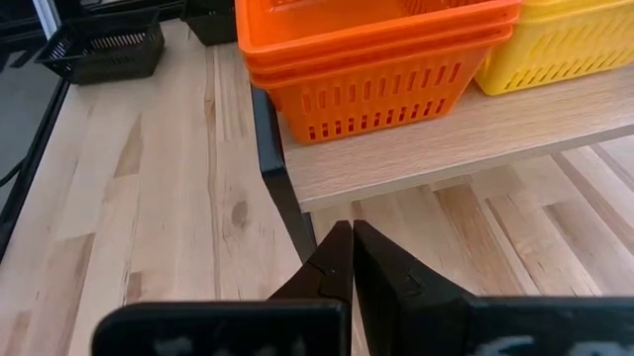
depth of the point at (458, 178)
33.6 cm

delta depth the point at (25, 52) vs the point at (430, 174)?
40.3 cm

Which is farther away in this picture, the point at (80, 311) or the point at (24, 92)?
the point at (24, 92)

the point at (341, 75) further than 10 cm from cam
yes

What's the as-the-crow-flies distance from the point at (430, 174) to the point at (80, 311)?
33.2 cm

